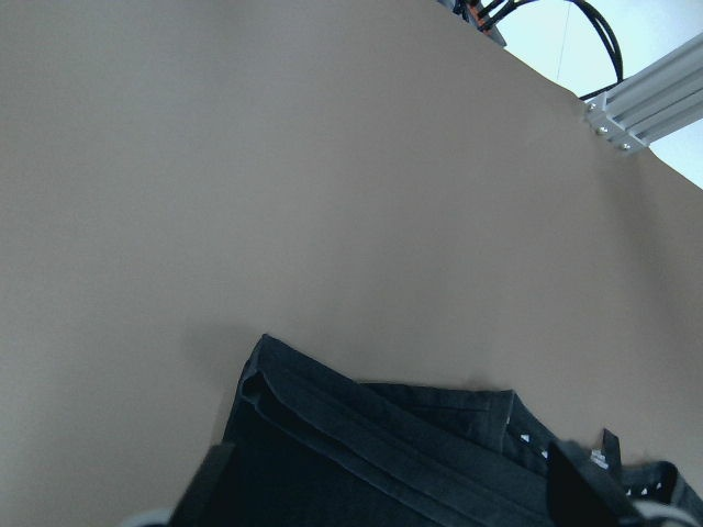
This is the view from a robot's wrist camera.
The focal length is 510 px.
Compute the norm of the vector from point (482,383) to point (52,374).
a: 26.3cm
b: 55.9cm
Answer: a: 26.3cm
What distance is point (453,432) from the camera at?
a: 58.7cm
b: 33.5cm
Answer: b: 33.5cm
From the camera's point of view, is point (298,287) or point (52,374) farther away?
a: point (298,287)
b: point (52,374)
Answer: a: point (298,287)
